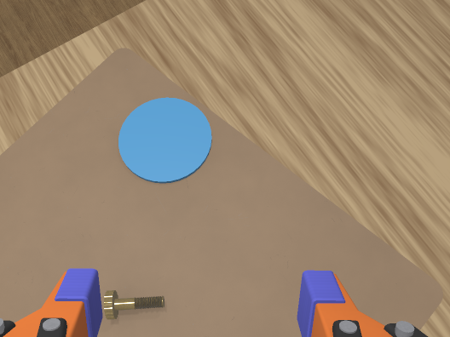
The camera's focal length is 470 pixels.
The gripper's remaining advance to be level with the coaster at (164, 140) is twelve inches.
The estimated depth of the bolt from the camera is fifteen inches.
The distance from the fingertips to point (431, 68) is sixteen inches.
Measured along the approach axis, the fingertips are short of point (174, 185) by eleven inches.
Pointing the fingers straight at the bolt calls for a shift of two inches to the left and six inches down.
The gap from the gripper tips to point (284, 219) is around eleven inches.
